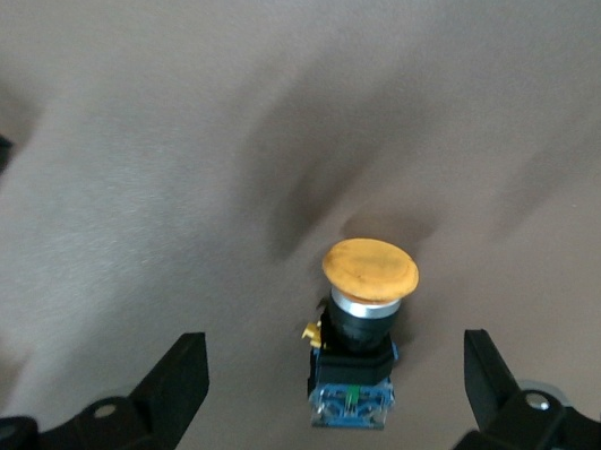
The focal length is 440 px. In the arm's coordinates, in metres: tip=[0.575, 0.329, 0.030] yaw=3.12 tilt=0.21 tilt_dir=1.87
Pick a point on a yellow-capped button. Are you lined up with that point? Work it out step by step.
Yellow-capped button: at (374, 271)
Where the gripper would land: (335, 318)
Error right in the image ≈ 0.016 m
Error up in the image ≈ 0.021 m
Image right, in the arm's axes = (cos(yaw), sin(yaw)) = (cos(3.12), sin(3.12)) = (-1.000, 0.022)
Image up, in the arm's axes = (-sin(yaw), cos(yaw)) = (-0.022, -1.000)
Move = error right × image right + error up × image up = 0.016 × (-1.000, 0.022) + 0.021 × (-0.022, -1.000) = (-0.016, -0.021) m
Goal = tip + move = (0.575, 0.329) + (-0.016, -0.021) = (0.559, 0.308) m
Length of the move = √((-0.016)² + (-0.021)²) = 0.026 m
Lined up (within 0.02 m)? 0.026 ≥ 0.02, so no
